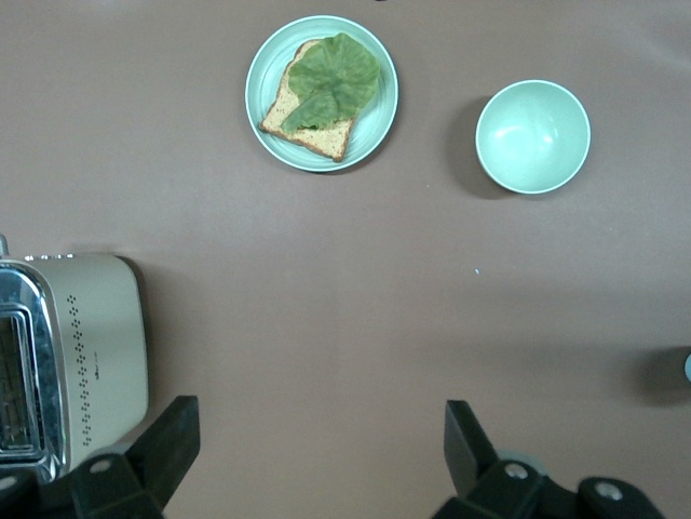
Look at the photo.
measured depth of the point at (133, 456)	4.6 inches.
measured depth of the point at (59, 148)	23.3 inches.
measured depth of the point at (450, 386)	22.8 inches.
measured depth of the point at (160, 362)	23.7 inches.
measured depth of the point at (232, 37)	22.4 inches.
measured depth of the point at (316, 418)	23.4 inches.
